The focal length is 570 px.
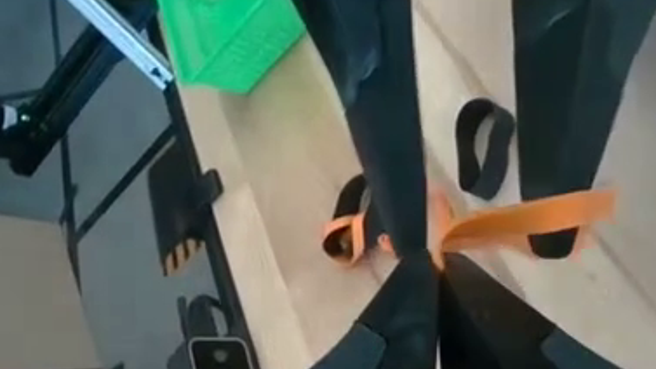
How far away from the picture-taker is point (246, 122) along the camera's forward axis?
0.47 m

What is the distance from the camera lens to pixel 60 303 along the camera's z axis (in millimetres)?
2336

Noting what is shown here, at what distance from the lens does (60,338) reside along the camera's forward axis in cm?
219.3

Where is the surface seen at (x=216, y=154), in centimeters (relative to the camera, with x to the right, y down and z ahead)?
(-9.3, -2.6, 48.9)

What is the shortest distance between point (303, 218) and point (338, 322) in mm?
81

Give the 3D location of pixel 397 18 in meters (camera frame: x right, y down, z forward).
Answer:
(0.013, -0.031, 0.103)

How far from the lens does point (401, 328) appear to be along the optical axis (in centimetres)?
7.2

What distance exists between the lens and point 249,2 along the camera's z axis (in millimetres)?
521

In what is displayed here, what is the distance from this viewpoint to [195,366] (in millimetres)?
356

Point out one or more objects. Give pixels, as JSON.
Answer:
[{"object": "orange rubber band", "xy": [526, 228]}]

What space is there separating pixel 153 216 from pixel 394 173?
2185mm

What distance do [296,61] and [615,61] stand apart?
35.8 cm

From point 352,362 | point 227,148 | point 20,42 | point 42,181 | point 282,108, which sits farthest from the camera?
point 20,42

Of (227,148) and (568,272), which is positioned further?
(227,148)

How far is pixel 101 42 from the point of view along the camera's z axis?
0.66 meters

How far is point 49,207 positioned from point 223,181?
2.67m

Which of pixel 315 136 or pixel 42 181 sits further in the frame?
pixel 42 181

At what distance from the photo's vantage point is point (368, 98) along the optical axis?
104mm
